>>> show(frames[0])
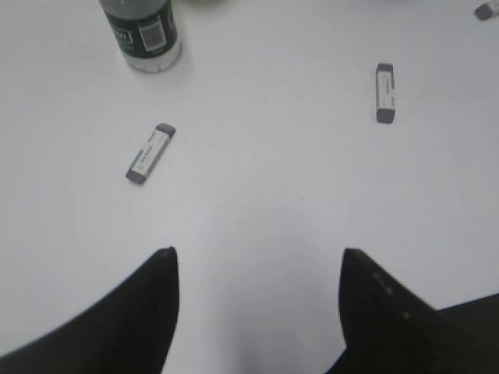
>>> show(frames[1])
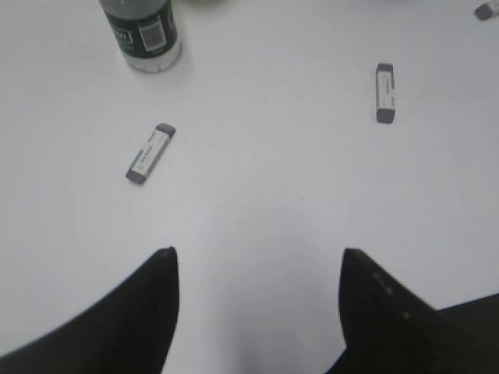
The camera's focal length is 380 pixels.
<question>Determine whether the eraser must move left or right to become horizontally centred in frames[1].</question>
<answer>Right</answer>
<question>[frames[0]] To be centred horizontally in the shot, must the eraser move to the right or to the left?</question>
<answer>Right</answer>
